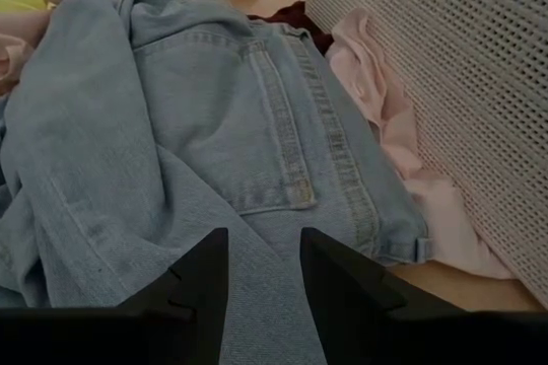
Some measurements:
the teal garment at pixel (x=177, y=128) target offset from the fingertips = 0.046m left, then 0.016m up, then 0.114m forward.
jaw tip to the pink garment at pixel (x=370, y=81) distance = 0.177m.
